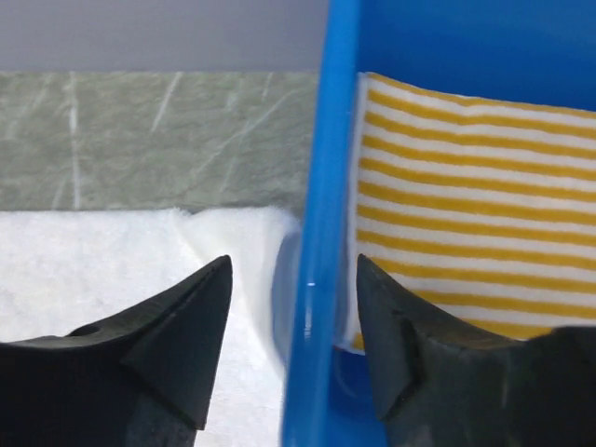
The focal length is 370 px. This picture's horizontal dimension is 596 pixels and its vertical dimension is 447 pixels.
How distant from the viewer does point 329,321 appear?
6.09 inches

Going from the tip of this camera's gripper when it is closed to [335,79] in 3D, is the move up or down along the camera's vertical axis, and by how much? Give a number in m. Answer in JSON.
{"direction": "up", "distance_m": 0.090}

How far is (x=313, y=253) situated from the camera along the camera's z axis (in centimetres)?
16.2

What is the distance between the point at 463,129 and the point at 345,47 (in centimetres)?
11.3

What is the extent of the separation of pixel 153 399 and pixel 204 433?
0.678 feet

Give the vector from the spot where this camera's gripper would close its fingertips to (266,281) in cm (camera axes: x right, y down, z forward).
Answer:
(-2.3, 2.5, 11.6)

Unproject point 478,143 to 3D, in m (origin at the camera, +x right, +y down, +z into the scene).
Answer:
(0.119, -0.054, 0.251)

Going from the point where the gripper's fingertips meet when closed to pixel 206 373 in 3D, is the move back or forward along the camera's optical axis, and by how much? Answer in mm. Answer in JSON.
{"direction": "back", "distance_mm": 31}

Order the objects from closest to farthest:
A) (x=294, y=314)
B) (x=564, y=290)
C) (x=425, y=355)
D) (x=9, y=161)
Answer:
(x=425, y=355)
(x=294, y=314)
(x=564, y=290)
(x=9, y=161)

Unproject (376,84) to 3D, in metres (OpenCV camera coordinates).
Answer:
(0.047, -0.092, 0.243)

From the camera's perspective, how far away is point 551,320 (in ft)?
0.74

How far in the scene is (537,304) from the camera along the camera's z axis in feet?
0.75

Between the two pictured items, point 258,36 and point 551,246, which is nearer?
point 551,246

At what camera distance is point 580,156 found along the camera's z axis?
25.5 cm

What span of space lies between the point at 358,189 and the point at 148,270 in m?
0.17

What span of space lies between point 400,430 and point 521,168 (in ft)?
0.73

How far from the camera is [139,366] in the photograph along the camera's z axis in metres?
0.07

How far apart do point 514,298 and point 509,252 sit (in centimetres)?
2.9

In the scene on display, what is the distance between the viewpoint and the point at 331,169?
17.2 centimetres

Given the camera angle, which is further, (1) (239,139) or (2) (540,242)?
(1) (239,139)

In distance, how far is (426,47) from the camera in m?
0.26

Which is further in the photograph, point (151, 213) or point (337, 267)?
point (151, 213)

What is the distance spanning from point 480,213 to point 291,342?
0.526 ft

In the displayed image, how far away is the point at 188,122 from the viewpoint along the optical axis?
1.020ft

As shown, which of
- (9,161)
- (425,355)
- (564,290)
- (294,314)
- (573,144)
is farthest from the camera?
(9,161)

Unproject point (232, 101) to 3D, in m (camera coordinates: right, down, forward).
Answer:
(-0.064, -0.104, 0.318)

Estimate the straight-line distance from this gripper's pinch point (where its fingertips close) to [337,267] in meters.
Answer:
0.02
